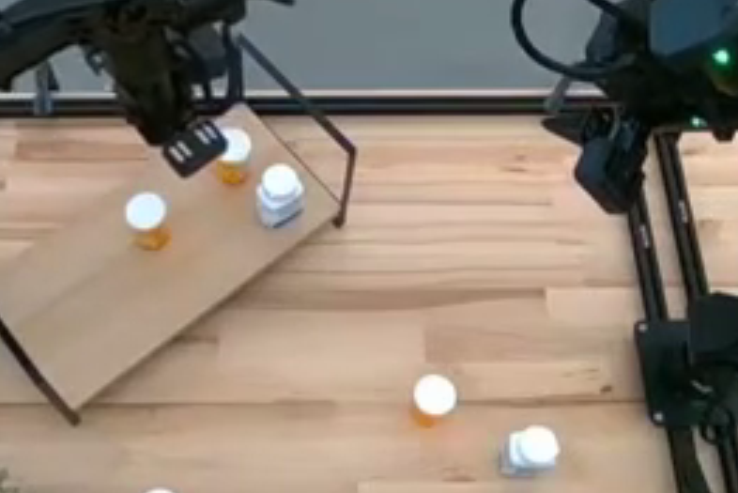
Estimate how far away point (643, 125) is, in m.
0.644
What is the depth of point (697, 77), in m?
0.593
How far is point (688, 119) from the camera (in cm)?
61.2
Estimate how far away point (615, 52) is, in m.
0.593
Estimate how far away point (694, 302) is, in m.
0.931
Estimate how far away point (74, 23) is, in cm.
70.5
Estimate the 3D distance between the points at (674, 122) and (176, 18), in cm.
39.7
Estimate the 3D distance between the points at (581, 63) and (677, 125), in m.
0.117
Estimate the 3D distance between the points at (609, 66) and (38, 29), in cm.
42.2
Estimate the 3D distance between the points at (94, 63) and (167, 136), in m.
0.124
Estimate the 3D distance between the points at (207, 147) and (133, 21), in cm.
15.3
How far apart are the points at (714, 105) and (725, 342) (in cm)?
38.2
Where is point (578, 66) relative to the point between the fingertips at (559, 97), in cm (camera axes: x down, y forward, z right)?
-2.3, -1.0, 1.3
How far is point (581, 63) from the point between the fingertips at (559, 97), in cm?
3.1
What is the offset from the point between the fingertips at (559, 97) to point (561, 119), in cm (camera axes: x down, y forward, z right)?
2.3, -3.4, -0.8
